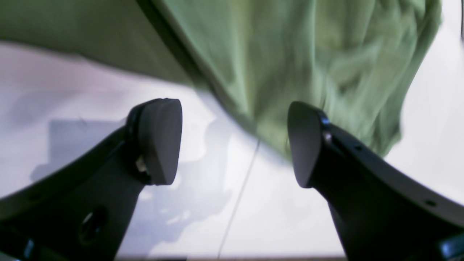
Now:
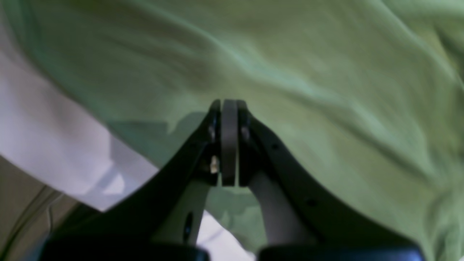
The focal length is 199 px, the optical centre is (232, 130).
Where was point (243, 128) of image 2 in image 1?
on the gripper
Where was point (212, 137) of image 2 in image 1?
on the gripper
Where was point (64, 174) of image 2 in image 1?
out of view
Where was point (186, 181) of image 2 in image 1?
on the gripper
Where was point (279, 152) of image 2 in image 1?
on the gripper
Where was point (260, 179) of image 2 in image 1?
on the gripper
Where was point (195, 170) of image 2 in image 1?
on the gripper
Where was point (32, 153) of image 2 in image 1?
out of view
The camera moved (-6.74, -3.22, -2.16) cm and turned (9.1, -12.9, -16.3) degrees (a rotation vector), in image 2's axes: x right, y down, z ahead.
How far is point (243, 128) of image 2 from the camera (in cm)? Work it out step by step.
In image 1: it moves with the camera, so can't triangulate
Estimated depth ~ 9.0 cm
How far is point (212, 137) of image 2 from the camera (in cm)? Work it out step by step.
In image 1: it moves with the camera, so can't triangulate
Estimated depth ~ 8.7 cm
